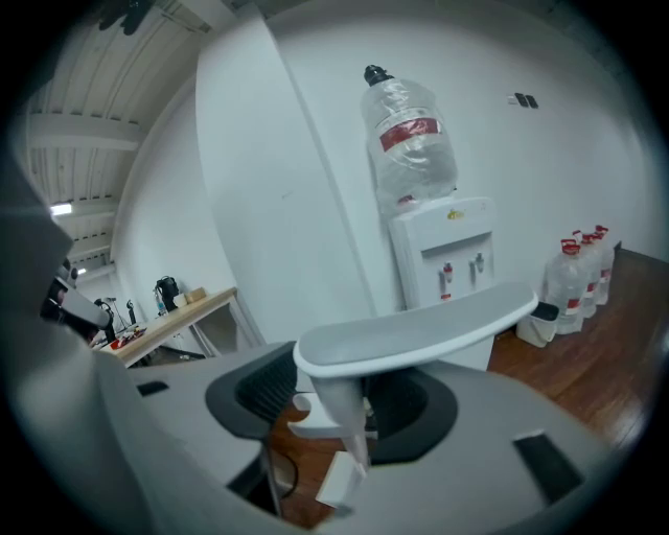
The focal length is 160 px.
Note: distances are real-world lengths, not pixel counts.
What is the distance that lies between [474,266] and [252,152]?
2.858 ft

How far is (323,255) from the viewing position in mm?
528

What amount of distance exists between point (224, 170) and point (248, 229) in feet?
0.953

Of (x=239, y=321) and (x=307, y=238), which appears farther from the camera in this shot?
(x=239, y=321)

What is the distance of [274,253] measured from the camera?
56.5 centimetres

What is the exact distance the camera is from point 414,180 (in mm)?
430

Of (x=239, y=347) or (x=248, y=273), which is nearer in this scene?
(x=248, y=273)

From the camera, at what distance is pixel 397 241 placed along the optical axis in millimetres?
573

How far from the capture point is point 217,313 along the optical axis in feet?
3.678

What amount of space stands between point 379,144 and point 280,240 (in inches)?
19.23

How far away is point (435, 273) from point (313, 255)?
39.6cm

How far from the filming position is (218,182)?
21.46 inches

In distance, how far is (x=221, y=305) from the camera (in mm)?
854

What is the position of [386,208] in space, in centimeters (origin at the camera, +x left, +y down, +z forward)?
(-21.2, -22.4, 59.0)

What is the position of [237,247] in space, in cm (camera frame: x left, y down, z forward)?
(39.7, -7.3, 59.7)

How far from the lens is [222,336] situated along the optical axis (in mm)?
1204

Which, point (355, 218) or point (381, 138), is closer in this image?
point (381, 138)
